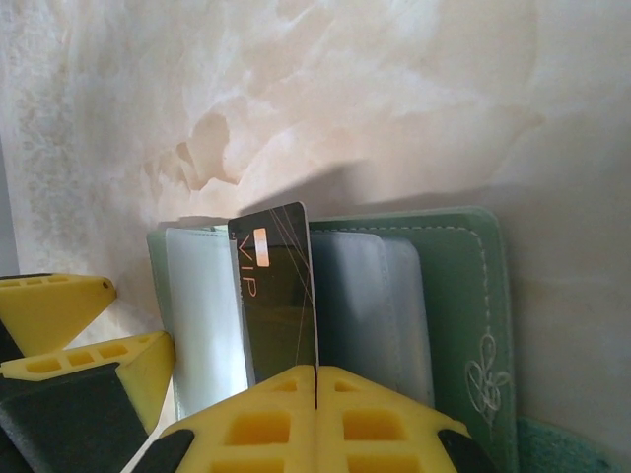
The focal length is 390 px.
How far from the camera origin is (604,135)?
0.201ft

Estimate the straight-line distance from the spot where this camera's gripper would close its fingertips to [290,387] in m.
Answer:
0.014

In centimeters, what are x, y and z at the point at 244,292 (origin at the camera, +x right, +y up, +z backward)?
(-2.3, -1.7, -12.5)

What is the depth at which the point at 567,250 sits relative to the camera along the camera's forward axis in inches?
2.63

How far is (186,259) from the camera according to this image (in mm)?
159

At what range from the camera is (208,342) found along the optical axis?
15.3 centimetres

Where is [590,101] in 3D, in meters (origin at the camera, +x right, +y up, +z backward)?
(0.044, 0.023, -0.062)

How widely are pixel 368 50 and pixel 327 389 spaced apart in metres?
0.076

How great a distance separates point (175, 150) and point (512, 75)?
5.28 inches

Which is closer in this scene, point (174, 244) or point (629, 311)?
point (629, 311)

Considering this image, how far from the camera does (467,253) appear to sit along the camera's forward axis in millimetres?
78

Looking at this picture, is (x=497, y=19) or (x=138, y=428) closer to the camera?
(x=497, y=19)

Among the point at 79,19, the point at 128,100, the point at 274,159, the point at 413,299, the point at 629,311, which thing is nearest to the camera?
the point at 629,311

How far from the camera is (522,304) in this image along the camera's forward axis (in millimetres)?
73

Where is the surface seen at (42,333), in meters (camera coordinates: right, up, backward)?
(-0.157, -0.054, -0.221)

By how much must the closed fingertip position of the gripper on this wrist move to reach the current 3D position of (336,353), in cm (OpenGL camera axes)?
(0.5, 0.6, -0.7)

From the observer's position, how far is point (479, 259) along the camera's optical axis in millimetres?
76

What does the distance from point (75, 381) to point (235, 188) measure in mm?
86

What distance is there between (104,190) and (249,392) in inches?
8.11

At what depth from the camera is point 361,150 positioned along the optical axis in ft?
0.313

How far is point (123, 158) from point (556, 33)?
0.202 m

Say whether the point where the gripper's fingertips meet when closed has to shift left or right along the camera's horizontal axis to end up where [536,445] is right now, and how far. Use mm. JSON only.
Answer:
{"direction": "right", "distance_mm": 42}

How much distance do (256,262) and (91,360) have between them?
0.087 meters

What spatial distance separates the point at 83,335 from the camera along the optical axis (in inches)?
12.47

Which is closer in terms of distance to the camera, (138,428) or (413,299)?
(413,299)

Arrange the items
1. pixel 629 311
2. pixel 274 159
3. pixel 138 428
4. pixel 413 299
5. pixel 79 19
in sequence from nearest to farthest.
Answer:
pixel 629 311, pixel 413 299, pixel 274 159, pixel 138 428, pixel 79 19

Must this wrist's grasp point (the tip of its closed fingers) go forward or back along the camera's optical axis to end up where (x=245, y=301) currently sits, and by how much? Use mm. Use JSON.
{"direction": "forward", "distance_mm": 32}
